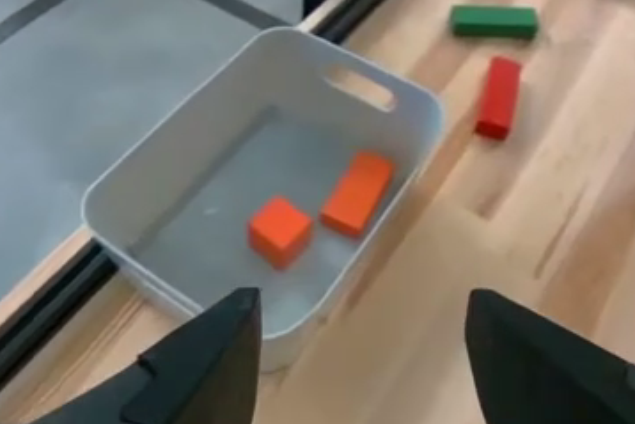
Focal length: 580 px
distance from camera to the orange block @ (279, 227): 14 in.
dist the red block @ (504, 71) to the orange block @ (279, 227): 10 in.
